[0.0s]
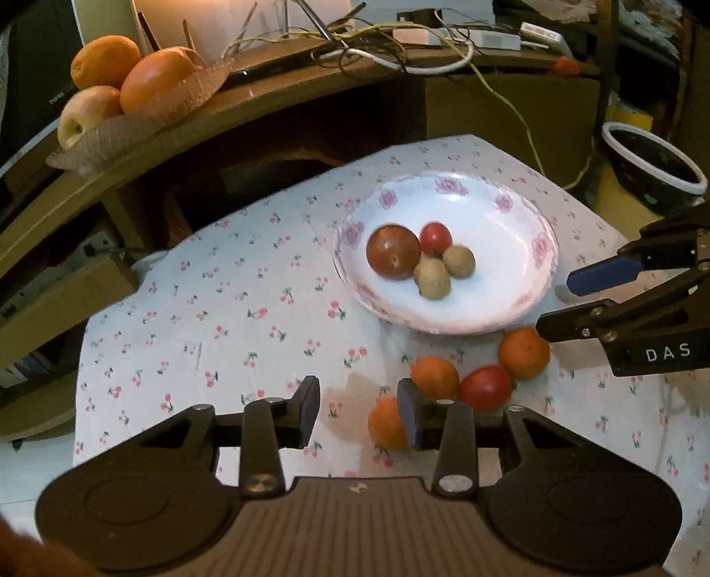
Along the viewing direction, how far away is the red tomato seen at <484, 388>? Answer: 18.0 centimetres
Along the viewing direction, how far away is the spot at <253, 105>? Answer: 27.6 centimetres
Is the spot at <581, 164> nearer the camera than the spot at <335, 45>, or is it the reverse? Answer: The spot at <335, 45>
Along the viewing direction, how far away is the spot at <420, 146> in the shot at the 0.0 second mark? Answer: 38.5 centimetres
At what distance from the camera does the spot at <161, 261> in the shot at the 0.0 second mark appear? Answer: 33.1 centimetres
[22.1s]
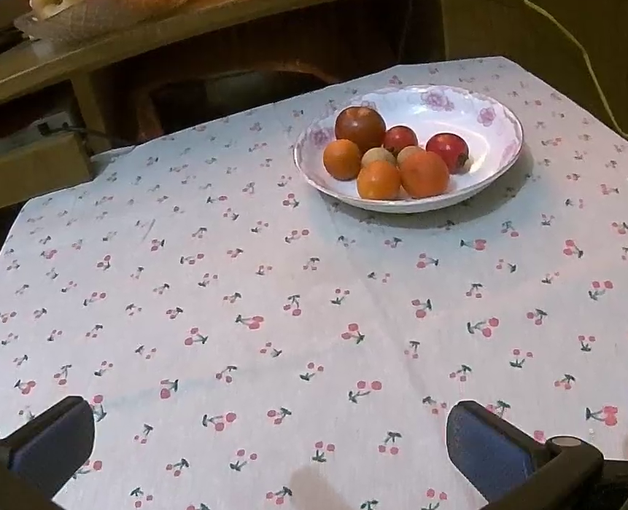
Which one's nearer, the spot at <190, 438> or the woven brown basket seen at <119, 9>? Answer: The spot at <190, 438>
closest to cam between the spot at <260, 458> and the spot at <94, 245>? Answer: The spot at <260, 458>
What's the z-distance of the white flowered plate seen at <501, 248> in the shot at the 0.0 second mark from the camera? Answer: 26.2 centimetres
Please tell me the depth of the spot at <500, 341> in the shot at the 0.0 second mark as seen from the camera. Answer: 22.1 centimetres
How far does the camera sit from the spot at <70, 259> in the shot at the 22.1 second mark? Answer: 42.1 centimetres
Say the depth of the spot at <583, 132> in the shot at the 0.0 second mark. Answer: 47.8 centimetres
